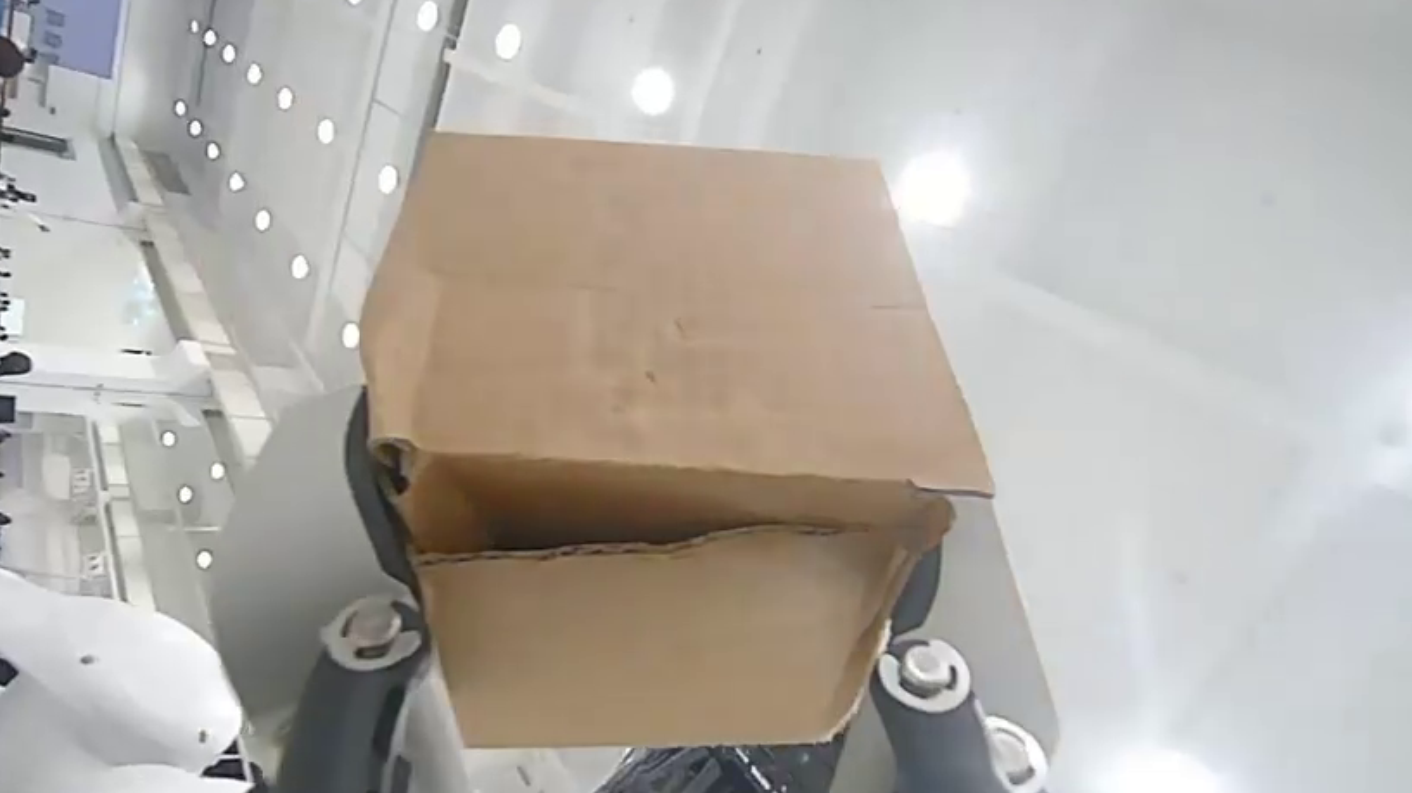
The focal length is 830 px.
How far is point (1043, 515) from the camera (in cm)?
565.9
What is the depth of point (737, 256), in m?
0.12
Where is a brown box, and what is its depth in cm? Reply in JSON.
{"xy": [673, 429], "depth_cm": 9.9}
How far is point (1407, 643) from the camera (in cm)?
403.9
